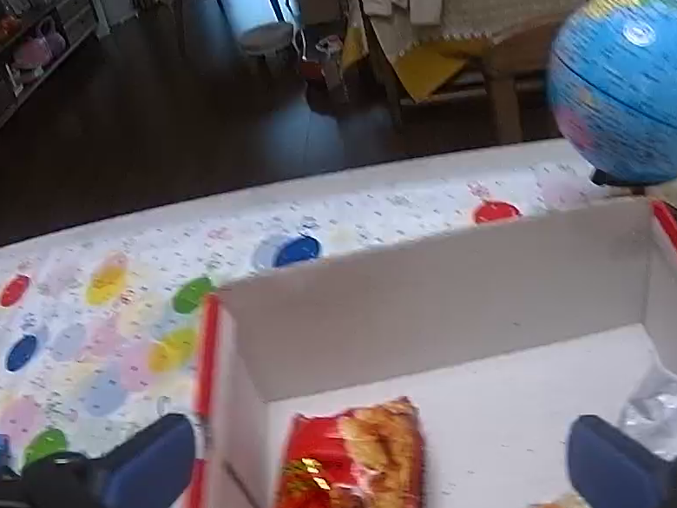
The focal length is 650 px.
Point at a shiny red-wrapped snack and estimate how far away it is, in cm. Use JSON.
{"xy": [352, 470], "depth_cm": 32.5}
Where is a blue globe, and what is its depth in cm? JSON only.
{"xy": [641, 66], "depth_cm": 36.5}
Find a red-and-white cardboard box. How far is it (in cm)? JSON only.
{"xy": [511, 329], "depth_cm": 43.3}
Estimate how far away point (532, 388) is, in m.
0.420
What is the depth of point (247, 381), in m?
0.416
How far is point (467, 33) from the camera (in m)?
1.948
